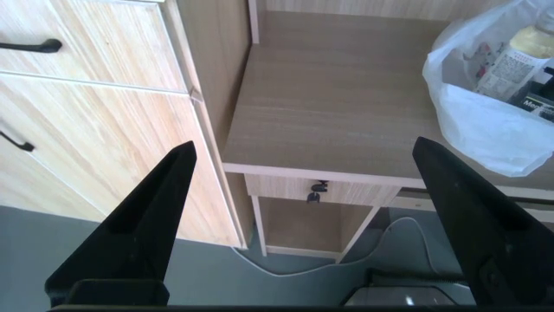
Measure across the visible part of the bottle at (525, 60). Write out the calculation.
Actual size: about 6.3 cm
Edge pixels: (509, 44), (537, 72)
Size in pixels = sqrt((537 - 509)^2 + (72 - 44)^2) = 40 px
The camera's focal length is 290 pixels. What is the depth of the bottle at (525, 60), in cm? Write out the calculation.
Depth = focal length * actual size / size in pixels = 290 * 6.3 / 40 = 45.7 cm
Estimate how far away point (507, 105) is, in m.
0.41
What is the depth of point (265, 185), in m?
0.56
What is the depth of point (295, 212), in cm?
106.4
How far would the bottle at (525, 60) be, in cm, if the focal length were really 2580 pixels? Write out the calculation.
Depth = focal length * actual size / size in pixels = 2580 * 6.3 / 40 = 406.4 cm
